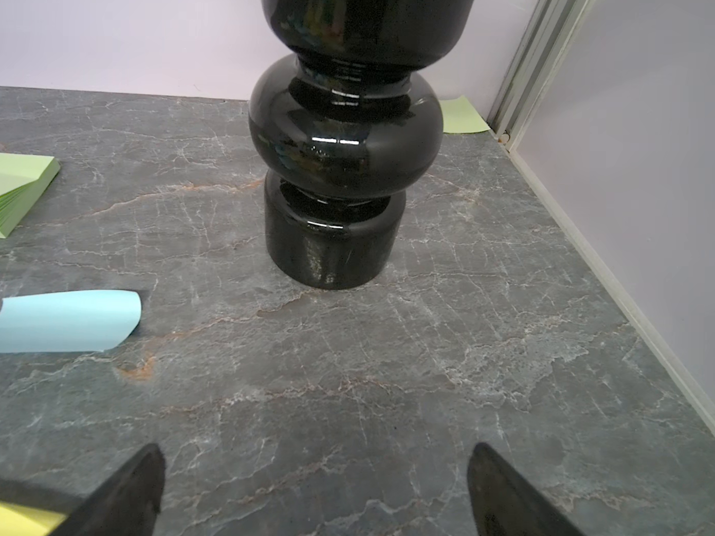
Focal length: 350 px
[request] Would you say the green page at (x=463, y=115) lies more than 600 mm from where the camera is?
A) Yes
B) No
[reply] B)
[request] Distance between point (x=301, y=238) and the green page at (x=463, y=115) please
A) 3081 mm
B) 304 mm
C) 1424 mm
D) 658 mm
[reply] B)
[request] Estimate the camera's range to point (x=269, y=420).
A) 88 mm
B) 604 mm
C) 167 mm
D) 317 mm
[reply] C)
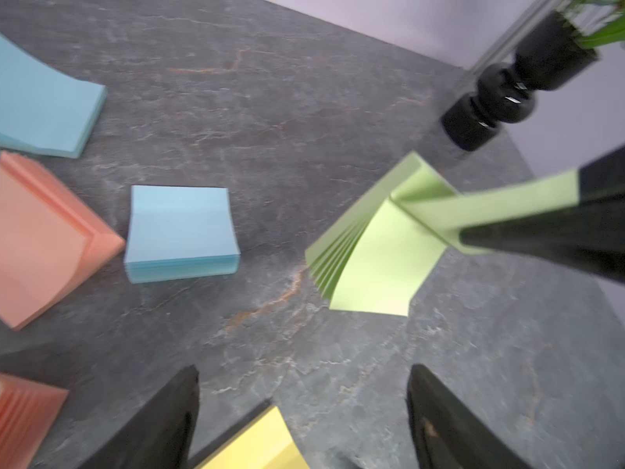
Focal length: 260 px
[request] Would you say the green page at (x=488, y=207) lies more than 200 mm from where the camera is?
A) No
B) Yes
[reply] A)
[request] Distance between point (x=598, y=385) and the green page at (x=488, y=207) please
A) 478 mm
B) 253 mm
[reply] A)
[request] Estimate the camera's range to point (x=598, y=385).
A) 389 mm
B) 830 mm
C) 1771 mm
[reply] A)
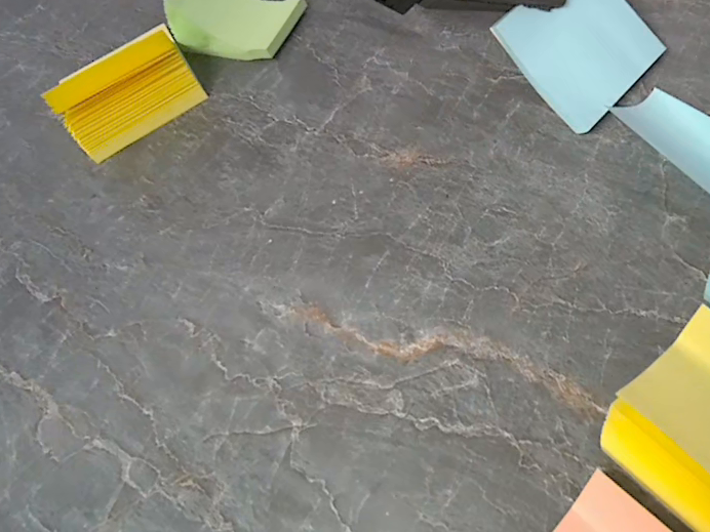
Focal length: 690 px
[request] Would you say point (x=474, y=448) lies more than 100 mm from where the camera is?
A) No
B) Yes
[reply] B)
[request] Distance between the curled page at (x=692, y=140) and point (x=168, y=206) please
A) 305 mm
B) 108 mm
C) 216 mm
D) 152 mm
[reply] A)
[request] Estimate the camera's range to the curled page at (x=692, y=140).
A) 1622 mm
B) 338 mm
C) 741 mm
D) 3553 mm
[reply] B)
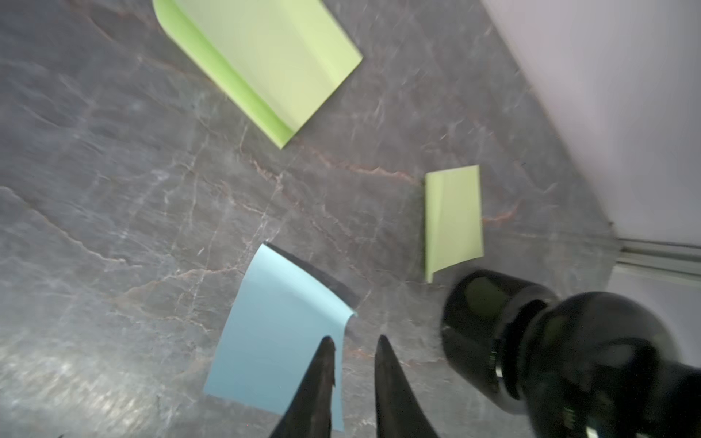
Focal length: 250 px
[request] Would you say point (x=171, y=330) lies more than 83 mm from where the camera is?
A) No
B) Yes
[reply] B)
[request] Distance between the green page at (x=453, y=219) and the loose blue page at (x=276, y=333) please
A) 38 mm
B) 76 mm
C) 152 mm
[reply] C)
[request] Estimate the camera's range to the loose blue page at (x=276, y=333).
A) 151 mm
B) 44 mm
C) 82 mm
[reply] A)
